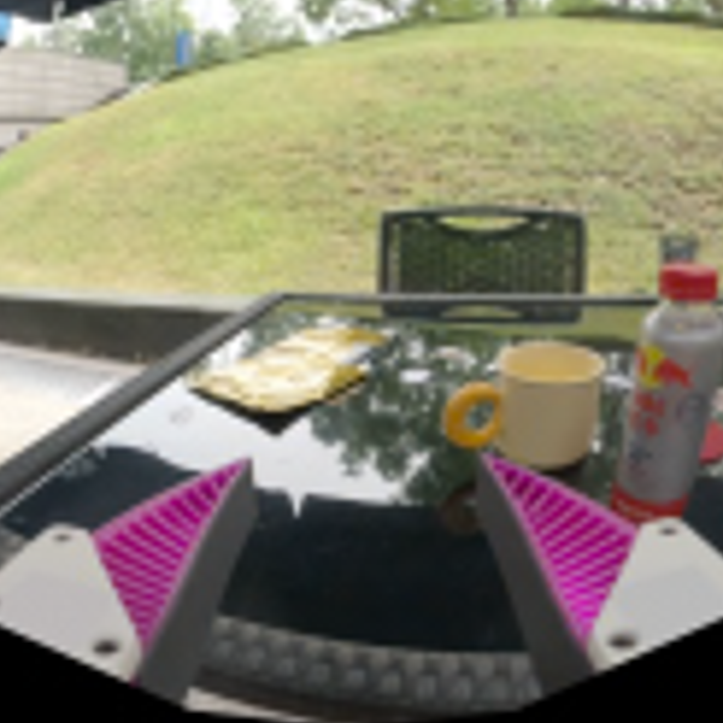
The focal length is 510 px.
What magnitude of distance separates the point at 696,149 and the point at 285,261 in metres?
3.180

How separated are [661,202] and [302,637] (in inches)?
140.08

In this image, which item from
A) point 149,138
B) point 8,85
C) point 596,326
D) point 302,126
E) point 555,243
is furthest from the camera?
point 8,85

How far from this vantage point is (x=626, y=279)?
2779 millimetres

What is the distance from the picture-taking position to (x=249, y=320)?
845 mm

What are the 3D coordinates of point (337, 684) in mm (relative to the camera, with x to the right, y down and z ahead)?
(-11, 169, 223)

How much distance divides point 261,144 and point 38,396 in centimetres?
289.8

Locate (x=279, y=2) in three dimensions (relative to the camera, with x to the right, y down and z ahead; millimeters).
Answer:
(-853, -3611, 4277)

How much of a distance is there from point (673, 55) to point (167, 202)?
4735mm

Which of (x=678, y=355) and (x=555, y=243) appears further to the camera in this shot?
(x=555, y=243)

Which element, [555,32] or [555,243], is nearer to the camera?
[555,243]

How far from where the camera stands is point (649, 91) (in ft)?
10.883

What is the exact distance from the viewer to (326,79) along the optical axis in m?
4.268

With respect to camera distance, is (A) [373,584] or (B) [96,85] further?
(B) [96,85]

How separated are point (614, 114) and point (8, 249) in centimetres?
575.0

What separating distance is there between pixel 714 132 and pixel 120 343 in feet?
14.722

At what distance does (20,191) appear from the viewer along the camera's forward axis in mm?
4724

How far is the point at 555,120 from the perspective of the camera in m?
3.435

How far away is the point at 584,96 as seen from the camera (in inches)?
136.38

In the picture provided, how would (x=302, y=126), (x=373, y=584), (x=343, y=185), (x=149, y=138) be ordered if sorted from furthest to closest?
(x=149, y=138)
(x=302, y=126)
(x=343, y=185)
(x=373, y=584)

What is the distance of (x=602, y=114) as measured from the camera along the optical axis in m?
3.352

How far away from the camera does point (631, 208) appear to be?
2.971m

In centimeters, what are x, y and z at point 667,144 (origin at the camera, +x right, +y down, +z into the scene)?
(232.0, -150.8, 309.6)
